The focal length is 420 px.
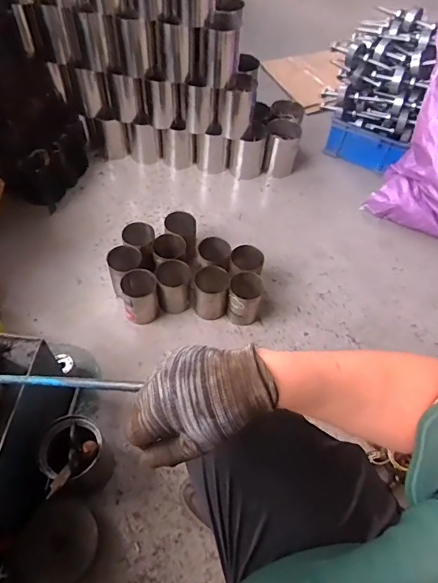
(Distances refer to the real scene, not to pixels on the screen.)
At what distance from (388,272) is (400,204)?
0.753 feet

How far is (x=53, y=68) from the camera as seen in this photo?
1298 millimetres

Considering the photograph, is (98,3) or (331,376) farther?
(98,3)

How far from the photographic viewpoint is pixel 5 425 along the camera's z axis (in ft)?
2.34

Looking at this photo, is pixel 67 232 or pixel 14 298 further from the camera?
pixel 67 232

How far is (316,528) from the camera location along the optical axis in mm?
494

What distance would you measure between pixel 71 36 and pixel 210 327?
3.073ft

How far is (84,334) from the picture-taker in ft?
3.70

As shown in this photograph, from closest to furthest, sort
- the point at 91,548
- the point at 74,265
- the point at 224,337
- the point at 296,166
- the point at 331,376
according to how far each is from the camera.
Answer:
the point at 331,376, the point at 91,548, the point at 224,337, the point at 74,265, the point at 296,166

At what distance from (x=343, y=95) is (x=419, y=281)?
68.8 centimetres

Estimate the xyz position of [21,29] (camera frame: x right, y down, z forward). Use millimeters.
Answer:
(-570, -759, 1219)

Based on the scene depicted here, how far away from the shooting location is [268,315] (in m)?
1.19

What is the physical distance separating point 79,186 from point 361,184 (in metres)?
1.00

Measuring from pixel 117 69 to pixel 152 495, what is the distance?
119.8 centimetres

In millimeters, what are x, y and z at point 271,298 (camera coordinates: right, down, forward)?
(152, 19, 1216)

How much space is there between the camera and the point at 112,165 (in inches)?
58.94

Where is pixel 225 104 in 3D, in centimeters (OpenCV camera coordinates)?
(1.9, -59.2, 133.4)

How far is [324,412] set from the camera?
441mm

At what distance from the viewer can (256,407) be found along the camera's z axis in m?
0.38

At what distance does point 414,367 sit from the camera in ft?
1.49

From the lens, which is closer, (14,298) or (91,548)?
(91,548)

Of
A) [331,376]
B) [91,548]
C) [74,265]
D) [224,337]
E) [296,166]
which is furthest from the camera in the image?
[296,166]

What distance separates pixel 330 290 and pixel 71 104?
1028 millimetres
